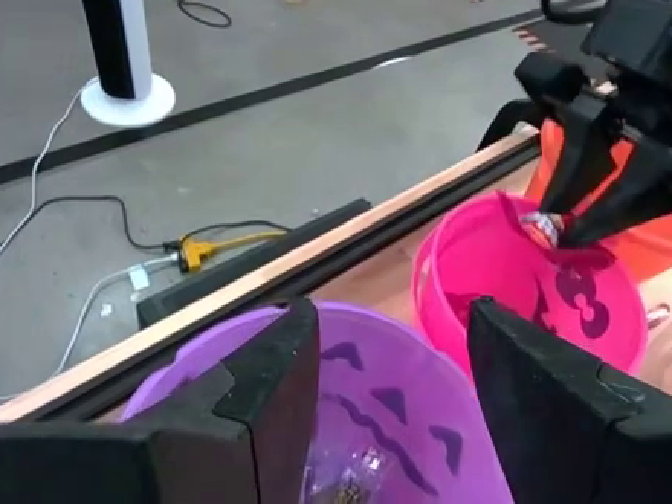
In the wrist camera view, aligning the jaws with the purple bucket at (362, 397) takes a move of 0.4 centimetres left and 14.3 centimetres down.
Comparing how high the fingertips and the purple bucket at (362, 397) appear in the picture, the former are higher.
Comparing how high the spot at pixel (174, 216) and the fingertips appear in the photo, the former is higher.
